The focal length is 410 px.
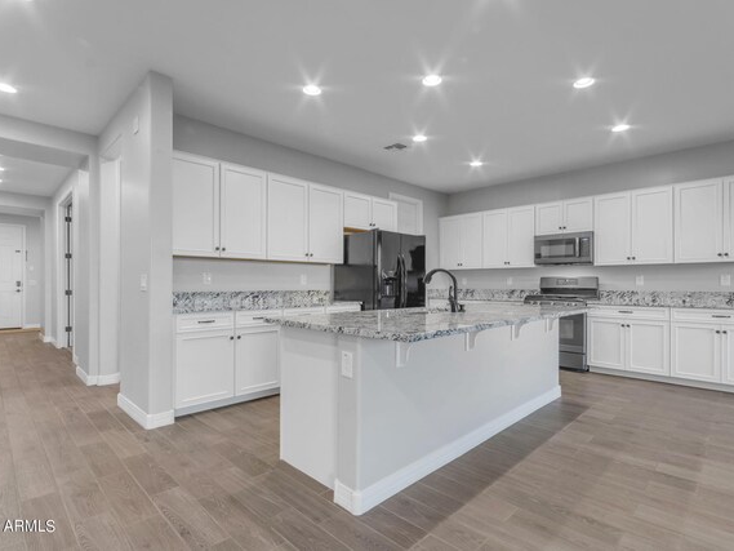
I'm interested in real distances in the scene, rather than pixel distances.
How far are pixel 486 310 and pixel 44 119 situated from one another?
4421 millimetres

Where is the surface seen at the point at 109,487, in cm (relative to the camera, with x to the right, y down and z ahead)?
(-139, 114, 224)

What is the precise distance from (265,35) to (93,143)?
287 centimetres

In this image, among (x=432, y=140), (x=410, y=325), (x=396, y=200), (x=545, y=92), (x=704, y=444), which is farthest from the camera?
(x=396, y=200)

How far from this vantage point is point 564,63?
2.89 m

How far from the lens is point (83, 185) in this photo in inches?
195

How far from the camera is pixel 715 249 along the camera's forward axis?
4.28 m

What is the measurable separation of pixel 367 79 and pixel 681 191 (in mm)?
3763

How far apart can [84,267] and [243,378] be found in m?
2.49

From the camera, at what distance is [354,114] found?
3.80m

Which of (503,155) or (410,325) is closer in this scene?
(410,325)

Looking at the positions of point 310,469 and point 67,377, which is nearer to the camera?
point 310,469

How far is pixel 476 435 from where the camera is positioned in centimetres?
278

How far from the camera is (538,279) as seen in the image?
5.94 metres

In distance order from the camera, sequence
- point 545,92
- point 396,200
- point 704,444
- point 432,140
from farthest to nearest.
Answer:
point 396,200
point 432,140
point 545,92
point 704,444

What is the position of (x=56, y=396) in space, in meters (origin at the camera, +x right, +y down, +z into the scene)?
(-2.95, 1.15, 3.97)

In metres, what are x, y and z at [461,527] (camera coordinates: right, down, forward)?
(0.43, 1.15, 1.87)

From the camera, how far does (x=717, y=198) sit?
167 inches

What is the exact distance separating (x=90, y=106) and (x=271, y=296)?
92.9 inches

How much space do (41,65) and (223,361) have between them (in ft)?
8.41

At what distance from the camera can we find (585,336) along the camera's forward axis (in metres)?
4.97

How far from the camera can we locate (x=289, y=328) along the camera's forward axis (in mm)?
2479

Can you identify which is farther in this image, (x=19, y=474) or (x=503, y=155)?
(x=503, y=155)
